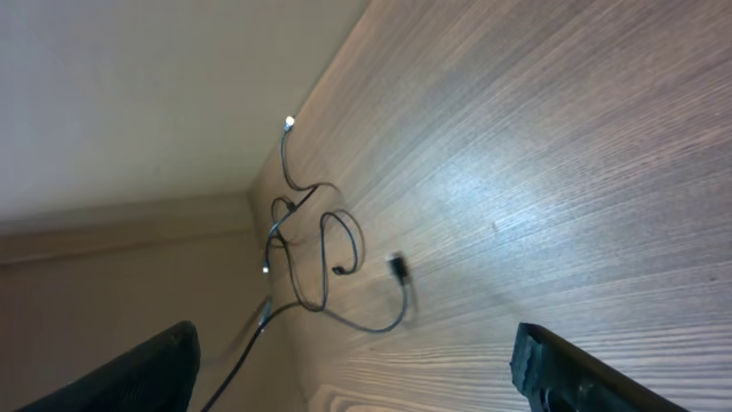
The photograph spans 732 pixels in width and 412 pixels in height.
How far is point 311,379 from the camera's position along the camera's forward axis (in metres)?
0.89

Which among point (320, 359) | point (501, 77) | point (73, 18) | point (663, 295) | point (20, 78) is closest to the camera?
point (663, 295)

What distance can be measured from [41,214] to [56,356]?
0.30m

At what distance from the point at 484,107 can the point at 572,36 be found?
10.9 centimetres

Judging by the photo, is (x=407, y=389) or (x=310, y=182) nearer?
(x=407, y=389)

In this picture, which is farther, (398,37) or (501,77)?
(398,37)

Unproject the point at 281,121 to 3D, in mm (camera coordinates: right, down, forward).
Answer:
(-171, -179, 793)

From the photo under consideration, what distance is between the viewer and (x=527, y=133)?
15.15 inches

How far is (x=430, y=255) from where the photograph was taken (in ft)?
1.71

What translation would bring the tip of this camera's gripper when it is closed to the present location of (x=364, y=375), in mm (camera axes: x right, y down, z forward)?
(4, 288, 605)

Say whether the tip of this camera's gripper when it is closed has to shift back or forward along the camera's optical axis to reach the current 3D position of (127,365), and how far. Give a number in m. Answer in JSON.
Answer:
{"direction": "back", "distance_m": 0.027}

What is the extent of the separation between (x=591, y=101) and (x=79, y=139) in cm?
74.9

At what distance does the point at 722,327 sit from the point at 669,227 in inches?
3.23

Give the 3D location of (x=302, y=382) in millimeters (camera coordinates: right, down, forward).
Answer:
(-152, 452, 941)

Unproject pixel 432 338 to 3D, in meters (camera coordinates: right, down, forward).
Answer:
(0.103, 0.193, 0.538)

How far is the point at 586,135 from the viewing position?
13.40 inches

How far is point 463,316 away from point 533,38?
0.34 m

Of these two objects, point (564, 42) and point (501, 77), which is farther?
point (501, 77)

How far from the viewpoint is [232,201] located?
1.04 m

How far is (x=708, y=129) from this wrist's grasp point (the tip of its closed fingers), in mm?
327

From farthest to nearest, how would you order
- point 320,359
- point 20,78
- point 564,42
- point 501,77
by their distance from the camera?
point 320,359 → point 20,78 → point 501,77 → point 564,42

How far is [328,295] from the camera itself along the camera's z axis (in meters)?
0.77

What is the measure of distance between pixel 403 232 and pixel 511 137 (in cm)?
22.1

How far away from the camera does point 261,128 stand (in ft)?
2.60

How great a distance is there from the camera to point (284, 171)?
2.822ft

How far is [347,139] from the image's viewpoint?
0.65 meters

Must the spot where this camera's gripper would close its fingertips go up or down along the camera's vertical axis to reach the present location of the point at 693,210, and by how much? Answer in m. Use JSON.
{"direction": "up", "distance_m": 0.031}
